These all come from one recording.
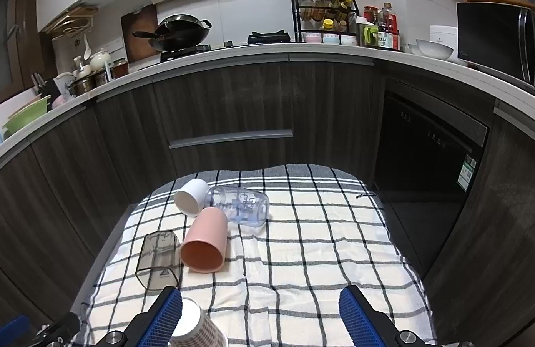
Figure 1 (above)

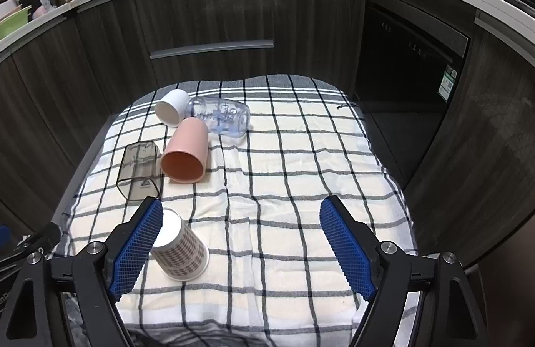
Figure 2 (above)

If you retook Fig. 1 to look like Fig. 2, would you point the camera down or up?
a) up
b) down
b) down
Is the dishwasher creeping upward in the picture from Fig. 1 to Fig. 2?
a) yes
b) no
a) yes
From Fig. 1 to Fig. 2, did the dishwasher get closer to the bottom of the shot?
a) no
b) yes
a) no
